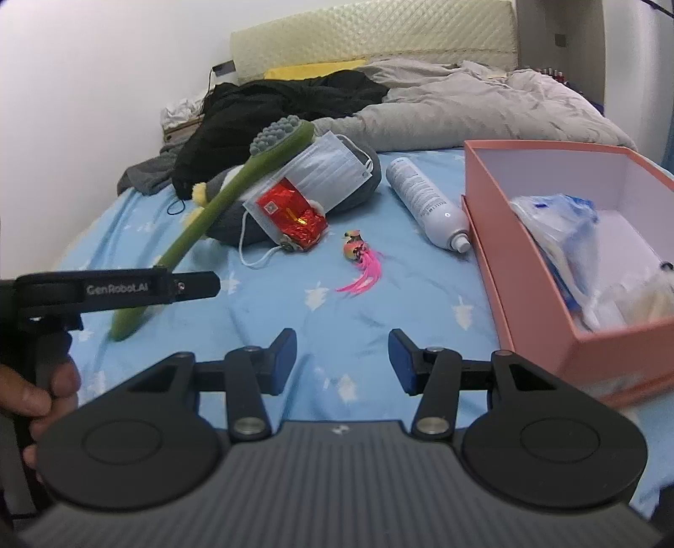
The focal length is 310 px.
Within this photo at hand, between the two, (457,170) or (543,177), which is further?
(457,170)

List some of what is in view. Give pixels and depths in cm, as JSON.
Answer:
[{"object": "face mask", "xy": [329, 173], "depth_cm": 45.2}, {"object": "box", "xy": [548, 321], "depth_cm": 16.6}]

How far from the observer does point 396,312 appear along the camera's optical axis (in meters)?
0.332

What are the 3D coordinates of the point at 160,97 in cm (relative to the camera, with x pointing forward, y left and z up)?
(158.8, 119.9, 106.8)

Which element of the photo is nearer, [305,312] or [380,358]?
[380,358]

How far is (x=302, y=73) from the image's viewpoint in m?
1.628

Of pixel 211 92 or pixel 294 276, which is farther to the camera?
pixel 211 92

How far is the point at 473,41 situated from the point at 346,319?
197.5 centimetres

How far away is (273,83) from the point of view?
0.705m

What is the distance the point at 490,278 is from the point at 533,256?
4.66 inches

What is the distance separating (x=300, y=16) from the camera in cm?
151.5

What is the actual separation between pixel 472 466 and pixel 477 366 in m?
0.045

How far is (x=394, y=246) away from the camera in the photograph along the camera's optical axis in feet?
1.396

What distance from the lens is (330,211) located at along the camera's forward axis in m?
0.499

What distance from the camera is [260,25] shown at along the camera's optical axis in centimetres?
156.3

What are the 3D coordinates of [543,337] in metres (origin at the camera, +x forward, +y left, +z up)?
(0.172, -0.132, -0.051)

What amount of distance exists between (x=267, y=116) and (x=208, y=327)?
19.67 inches

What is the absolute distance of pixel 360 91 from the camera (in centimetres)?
85.0
